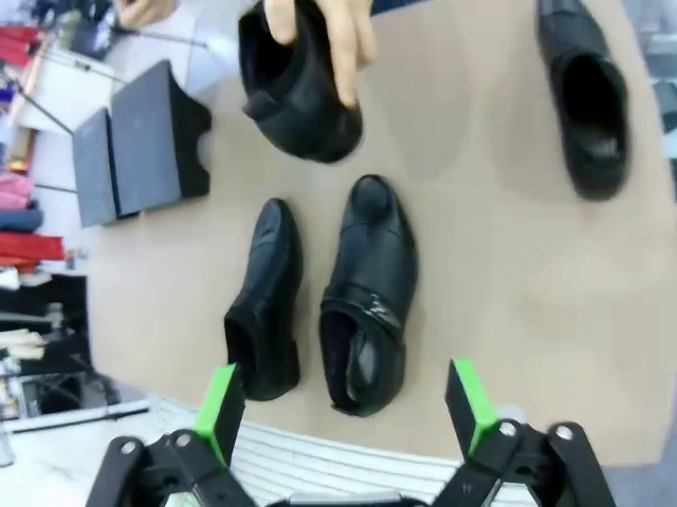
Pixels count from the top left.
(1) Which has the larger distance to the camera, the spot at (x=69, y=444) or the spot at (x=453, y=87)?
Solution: The spot at (x=69, y=444).
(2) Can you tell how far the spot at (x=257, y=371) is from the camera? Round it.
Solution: Approx. 45 centimeters.
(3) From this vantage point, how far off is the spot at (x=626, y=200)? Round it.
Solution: Approx. 31 centimeters.
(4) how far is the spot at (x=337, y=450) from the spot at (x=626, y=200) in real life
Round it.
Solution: Approx. 60 centimeters.
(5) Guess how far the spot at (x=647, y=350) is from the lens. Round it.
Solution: Approx. 30 centimeters.
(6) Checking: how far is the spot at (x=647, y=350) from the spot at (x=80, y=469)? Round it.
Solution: Approx. 120 centimeters.
